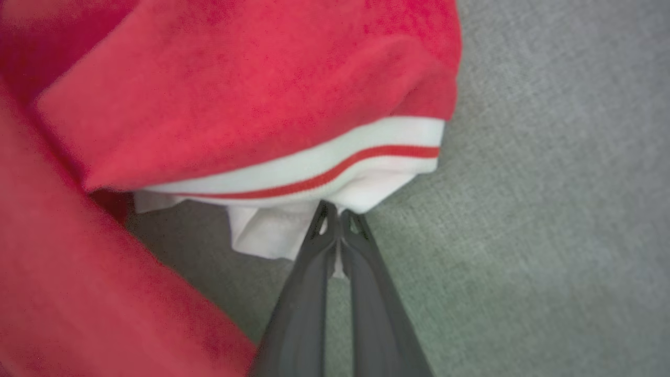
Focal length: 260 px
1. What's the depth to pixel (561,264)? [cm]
approx. 9.1cm
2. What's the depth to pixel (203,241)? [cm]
approx. 9.5cm
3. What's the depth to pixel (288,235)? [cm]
approx. 9.1cm
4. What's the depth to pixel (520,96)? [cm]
approx. 8.4cm
